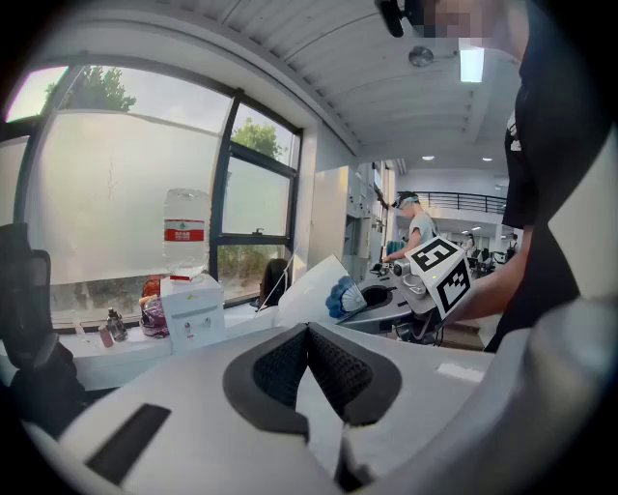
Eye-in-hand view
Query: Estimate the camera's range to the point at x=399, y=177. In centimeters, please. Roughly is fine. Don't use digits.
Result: Five hundred sixty-six centimetres
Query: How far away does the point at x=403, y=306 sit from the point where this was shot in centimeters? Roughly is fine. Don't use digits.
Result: Sixteen centimetres
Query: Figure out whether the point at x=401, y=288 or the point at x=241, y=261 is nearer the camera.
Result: The point at x=401, y=288
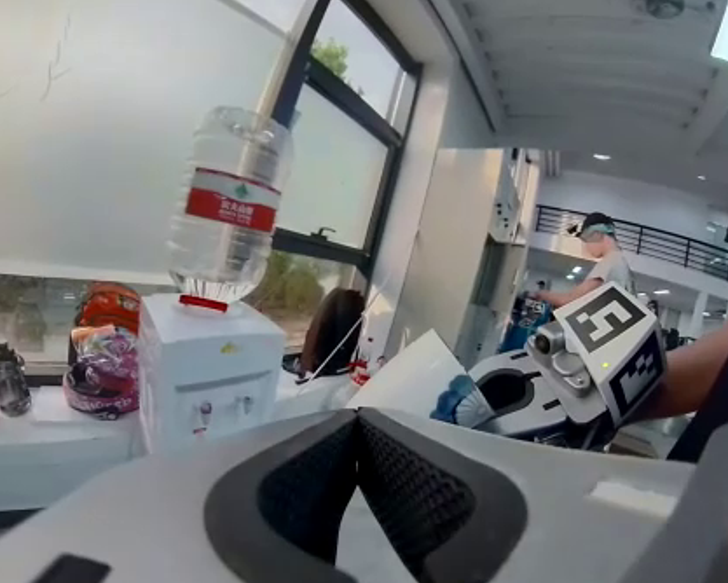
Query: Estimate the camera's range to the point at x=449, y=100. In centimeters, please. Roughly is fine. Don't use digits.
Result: One hundred fifty-five centimetres
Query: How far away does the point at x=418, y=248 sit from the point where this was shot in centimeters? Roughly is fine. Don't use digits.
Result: One hundred sixty-one centimetres
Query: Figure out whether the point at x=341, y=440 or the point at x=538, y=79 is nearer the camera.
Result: The point at x=341, y=440
